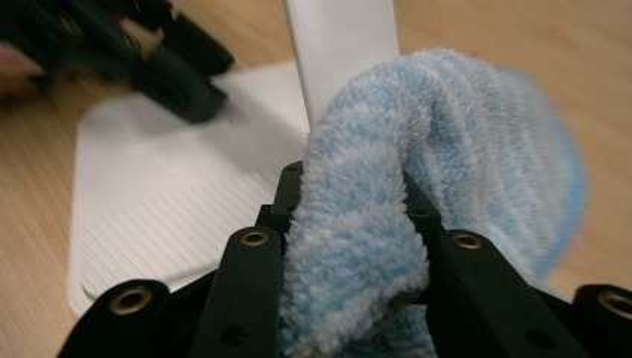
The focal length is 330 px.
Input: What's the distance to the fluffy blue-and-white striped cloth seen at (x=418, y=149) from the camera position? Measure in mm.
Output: 111 millimetres
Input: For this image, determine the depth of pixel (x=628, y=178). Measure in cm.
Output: 18.5 centimetres
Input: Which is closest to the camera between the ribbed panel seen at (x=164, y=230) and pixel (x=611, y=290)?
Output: pixel (x=611, y=290)
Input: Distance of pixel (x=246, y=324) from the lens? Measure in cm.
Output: 5.0 centimetres
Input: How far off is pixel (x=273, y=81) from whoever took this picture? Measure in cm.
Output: 21.8 centimetres
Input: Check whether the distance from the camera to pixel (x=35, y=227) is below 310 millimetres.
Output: yes
